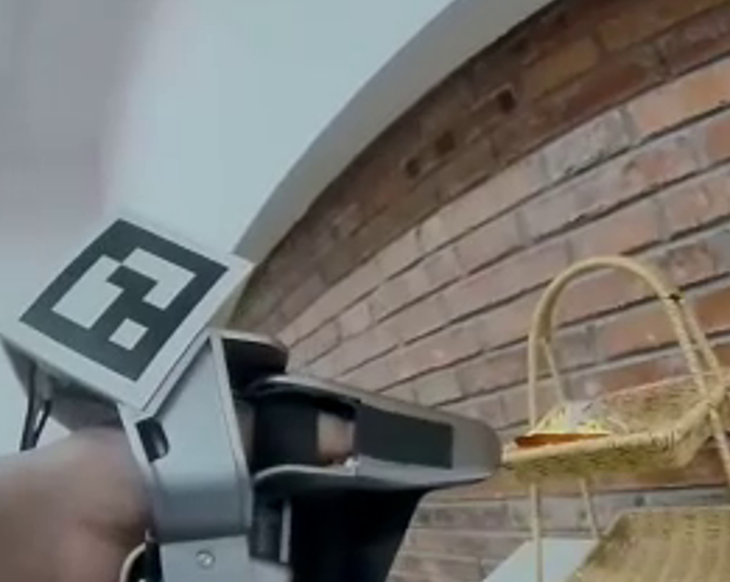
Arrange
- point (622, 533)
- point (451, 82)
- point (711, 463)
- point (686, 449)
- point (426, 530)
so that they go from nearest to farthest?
1. point (686, 449)
2. point (711, 463)
3. point (622, 533)
4. point (451, 82)
5. point (426, 530)

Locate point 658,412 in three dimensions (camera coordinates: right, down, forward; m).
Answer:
(0.267, 0.104, 0.315)

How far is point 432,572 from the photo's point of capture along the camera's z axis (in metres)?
0.771

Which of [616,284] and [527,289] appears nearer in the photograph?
[616,284]

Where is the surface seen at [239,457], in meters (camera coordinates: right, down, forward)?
(-0.037, 0.044, 0.119)

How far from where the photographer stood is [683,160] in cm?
37.4

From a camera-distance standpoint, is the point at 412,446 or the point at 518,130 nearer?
the point at 412,446

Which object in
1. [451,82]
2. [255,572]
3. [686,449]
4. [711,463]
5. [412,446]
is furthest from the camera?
[451,82]

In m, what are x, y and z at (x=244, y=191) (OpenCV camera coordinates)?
(-0.235, -0.193, 0.896)

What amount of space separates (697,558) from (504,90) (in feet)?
2.087

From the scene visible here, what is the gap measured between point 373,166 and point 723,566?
800 millimetres

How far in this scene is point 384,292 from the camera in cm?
79.5

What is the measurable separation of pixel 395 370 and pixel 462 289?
0.229m

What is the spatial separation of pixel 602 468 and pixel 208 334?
0.761 ft

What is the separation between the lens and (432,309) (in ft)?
2.290

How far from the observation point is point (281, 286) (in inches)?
44.54

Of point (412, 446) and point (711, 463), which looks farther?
point (711, 463)

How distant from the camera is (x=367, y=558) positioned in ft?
0.548

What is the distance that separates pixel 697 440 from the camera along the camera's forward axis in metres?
0.194

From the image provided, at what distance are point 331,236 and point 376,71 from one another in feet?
1.336

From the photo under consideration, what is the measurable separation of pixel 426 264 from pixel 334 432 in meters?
0.571

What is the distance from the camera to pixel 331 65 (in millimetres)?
640

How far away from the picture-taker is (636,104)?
1.372ft
